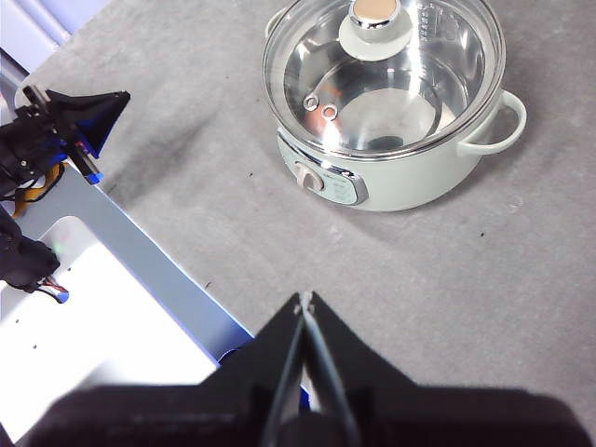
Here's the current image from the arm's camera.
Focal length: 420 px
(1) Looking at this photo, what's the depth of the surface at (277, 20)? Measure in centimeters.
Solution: about 51.4 cm
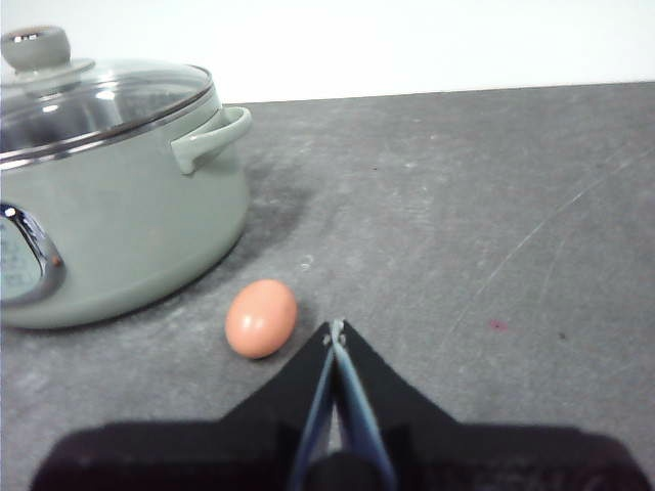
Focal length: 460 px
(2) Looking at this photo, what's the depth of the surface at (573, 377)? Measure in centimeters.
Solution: about 25.6 cm
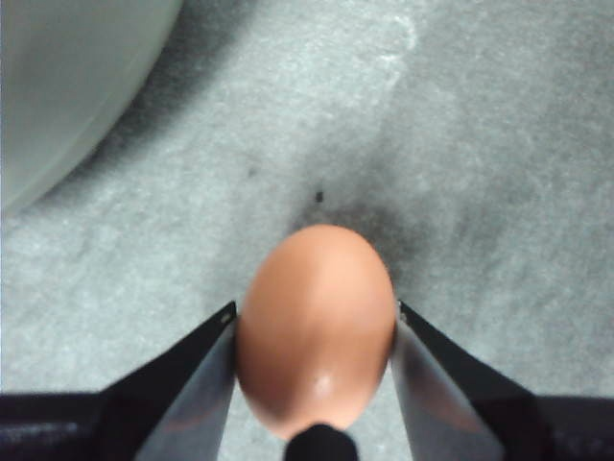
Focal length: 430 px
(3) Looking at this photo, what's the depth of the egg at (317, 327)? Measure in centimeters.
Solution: about 9.9 cm
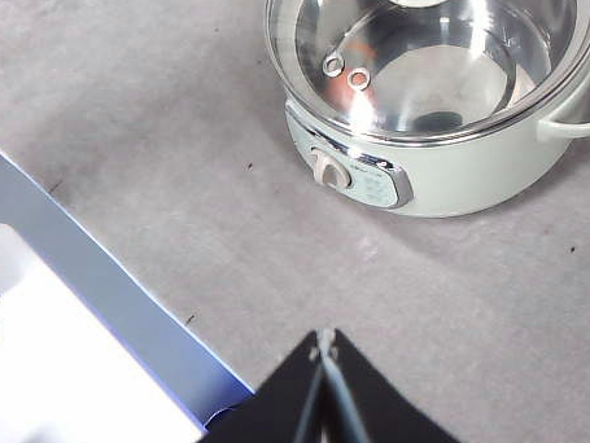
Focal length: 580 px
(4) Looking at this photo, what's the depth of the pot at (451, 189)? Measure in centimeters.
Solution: about 42.8 cm
